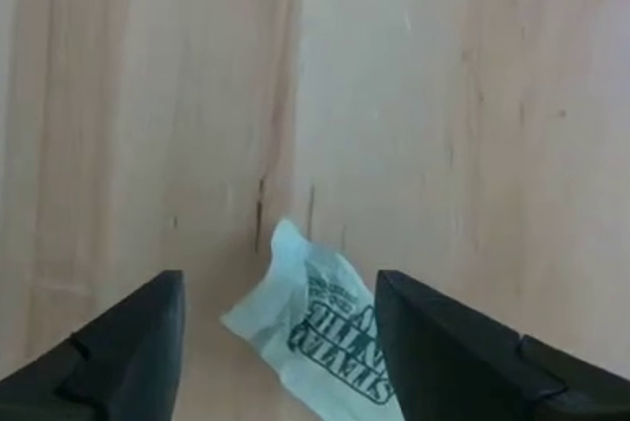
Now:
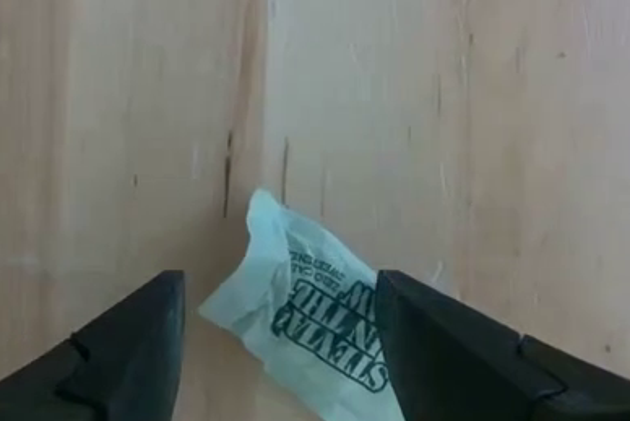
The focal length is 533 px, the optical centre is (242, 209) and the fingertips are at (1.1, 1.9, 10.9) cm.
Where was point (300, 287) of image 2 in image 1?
[315, 308]
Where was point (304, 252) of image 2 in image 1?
[320, 277]
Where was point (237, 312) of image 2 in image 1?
[256, 327]
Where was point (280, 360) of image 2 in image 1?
[294, 372]
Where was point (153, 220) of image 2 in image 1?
[188, 249]
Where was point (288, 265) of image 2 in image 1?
[305, 289]
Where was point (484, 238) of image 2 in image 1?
[490, 274]
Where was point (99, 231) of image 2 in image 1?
[140, 259]
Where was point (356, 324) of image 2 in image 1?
[366, 345]
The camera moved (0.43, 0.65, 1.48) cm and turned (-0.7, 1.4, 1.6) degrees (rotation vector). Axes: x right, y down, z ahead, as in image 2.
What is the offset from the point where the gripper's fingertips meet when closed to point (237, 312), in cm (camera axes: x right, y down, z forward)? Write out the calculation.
Same point in image 1: (256, 327)
Lens distortion: small
Without the rotation = (256, 327) rotated by (0.7, -1.4, -1.6) degrees = (246, 320)
Shift in x = 246 - 237 = 9 px, too small to triangulate
Estimated depth ~ 10.2 cm
Right of the camera = (x - centre x) * depth / focal length = (237 - 242) * 10.2 / 533 = -0.1 cm
Down from the camera = (y - centre y) * depth / focal length = (312 - 209) * 10.2 / 533 = 2.0 cm
From the fingertips = (right, down, depth) - fingertips = (-0.1, 2.0, 10.2) - (1.1, 1.9, 10.9) = (-1.2, 0.1, -0.7) cm
If I closed now, would that point be between the fingertips? yes
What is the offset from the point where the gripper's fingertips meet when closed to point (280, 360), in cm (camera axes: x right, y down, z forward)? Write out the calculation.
Same point in image 1: (294, 372)
Lens distortion: small, but the parallax is too slight for a reliable depth
Estimated depth ~ 10.7 cm
Right of the camera = (x - centre x) * depth / focal length = (280 - 242) * 10.7 / 533 = 0.8 cm
Down from the camera = (y - centre y) * depth / focal length = (360 - 209) * 10.7 / 533 = 3.0 cm
From the fingertips = (right, down, depth) - fingertips = (0.8, 3.0, 10.7) - (1.1, 1.9, 10.9) = (-0.3, 1.1, -0.2) cm
If I closed now, would that point be between the fingertips? maybe
